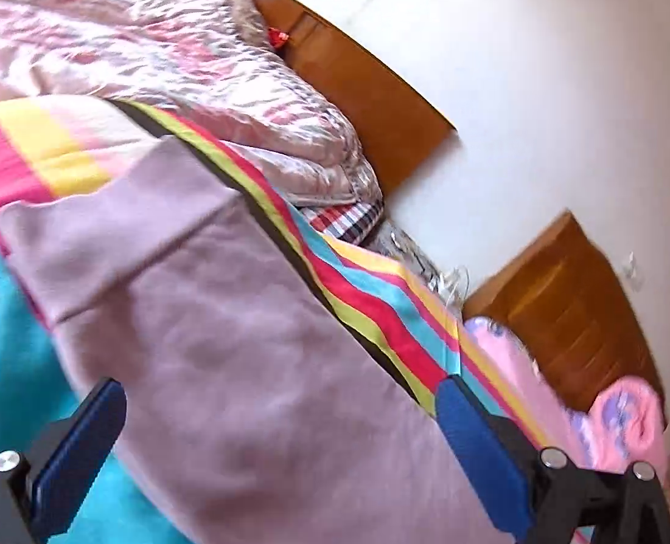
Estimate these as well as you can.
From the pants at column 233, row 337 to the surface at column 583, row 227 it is 175 cm.
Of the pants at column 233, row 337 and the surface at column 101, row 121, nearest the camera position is the pants at column 233, row 337.
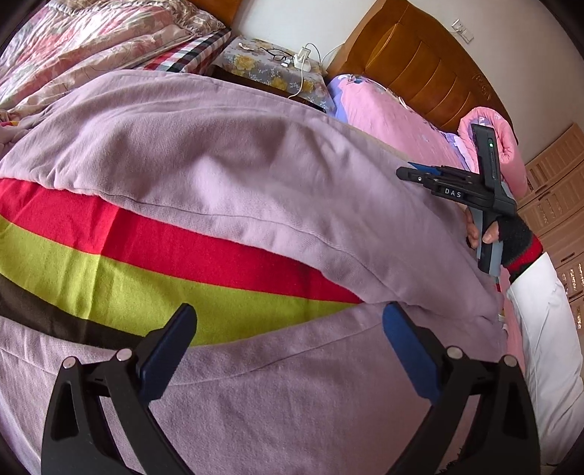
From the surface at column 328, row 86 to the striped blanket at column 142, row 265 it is 120 cm.
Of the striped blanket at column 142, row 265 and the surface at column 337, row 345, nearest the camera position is the striped blanket at column 142, row 265.
